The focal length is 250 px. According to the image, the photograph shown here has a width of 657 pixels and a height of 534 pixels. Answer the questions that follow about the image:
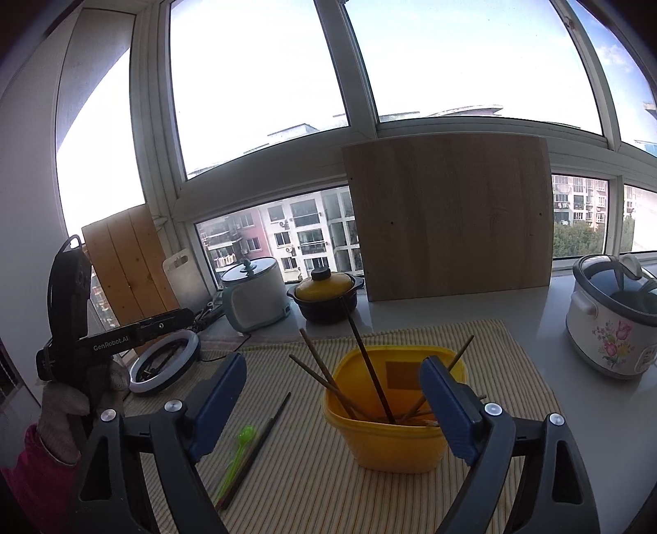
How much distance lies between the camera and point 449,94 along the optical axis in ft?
1.62

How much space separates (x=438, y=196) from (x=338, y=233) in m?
0.32

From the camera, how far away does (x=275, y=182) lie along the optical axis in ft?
2.13

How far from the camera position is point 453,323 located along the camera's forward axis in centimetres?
51.4

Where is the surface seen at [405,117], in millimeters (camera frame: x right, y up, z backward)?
(204, 458, -558)

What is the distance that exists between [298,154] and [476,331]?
60.5cm

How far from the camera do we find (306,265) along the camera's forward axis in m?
0.82

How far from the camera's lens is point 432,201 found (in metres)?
0.55

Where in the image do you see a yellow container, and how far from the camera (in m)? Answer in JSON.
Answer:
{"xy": [394, 444], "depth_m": 0.198}

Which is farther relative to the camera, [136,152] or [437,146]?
[136,152]

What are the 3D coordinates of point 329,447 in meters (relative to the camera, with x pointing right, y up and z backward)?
(-0.002, -0.236, -0.312)

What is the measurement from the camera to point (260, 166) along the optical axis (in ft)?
2.09

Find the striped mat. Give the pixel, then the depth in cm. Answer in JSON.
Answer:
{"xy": [312, 485], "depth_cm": 25.8}

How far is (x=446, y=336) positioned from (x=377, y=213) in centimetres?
32.7

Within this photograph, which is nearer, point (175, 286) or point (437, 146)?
point (437, 146)

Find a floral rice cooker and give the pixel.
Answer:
[608, 329]

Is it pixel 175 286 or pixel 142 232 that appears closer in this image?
pixel 142 232

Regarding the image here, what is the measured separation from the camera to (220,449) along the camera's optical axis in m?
0.32

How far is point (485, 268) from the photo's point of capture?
0.57m

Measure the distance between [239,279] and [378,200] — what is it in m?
0.40
